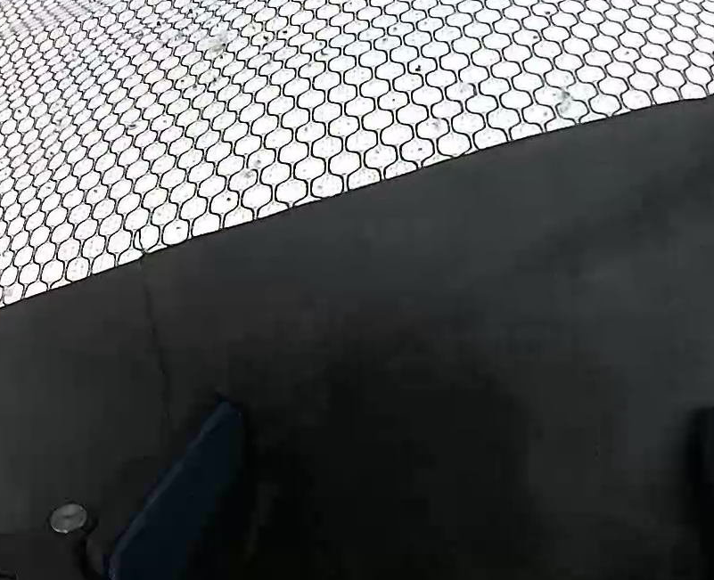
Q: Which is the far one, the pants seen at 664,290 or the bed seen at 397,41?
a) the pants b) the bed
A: b
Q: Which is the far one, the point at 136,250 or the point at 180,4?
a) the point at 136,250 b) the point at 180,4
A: b
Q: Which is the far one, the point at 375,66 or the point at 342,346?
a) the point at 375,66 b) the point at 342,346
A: a
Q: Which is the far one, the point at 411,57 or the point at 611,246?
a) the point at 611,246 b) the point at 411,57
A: b
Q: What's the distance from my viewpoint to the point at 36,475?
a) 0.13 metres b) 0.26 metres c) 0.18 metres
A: a
